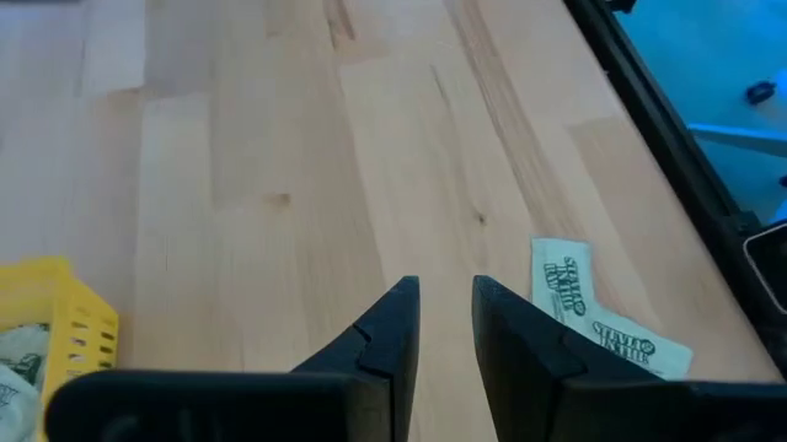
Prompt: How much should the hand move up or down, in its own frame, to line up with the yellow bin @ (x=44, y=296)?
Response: down by 4.1cm

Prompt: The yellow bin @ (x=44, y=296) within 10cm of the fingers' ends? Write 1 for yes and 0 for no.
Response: 0

